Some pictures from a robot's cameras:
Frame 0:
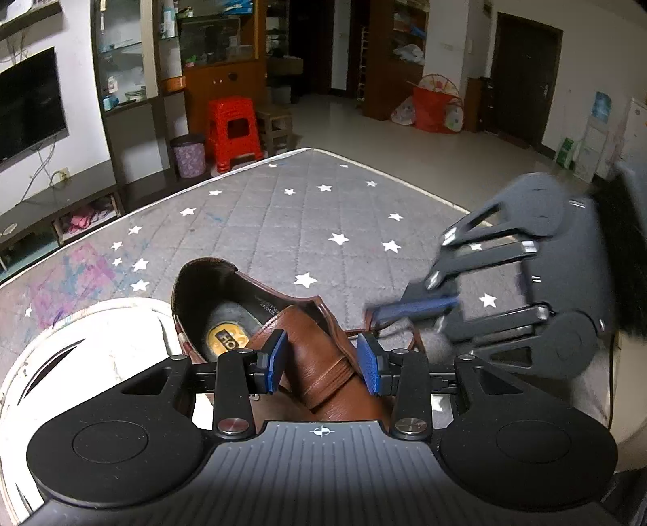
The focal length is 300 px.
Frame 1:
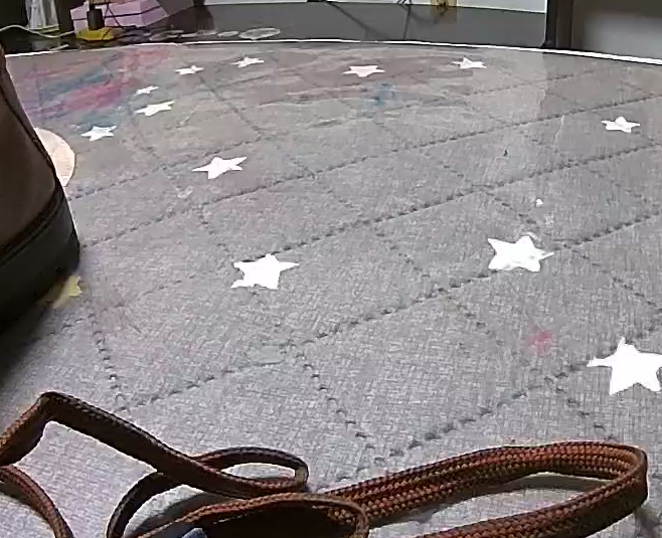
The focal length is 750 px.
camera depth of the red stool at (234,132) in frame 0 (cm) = 202.3
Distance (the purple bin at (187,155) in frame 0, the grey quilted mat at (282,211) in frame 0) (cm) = 172.1
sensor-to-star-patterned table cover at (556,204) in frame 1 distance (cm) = 28.9
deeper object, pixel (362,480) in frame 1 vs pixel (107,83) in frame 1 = pixel (107,83) in frame 1
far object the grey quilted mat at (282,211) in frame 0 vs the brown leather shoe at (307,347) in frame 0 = grey quilted mat
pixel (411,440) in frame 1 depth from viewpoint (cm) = 18.5
